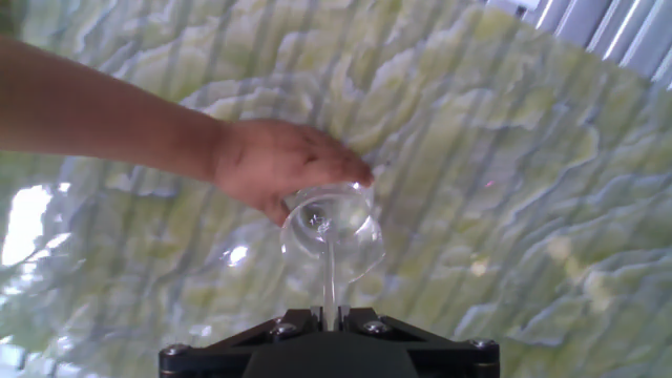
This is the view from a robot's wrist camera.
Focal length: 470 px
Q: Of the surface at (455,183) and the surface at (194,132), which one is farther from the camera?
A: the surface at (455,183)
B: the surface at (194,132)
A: A
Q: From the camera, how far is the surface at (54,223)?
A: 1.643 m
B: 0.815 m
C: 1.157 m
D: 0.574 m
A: D
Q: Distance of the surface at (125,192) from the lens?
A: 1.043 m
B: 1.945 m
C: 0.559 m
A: C
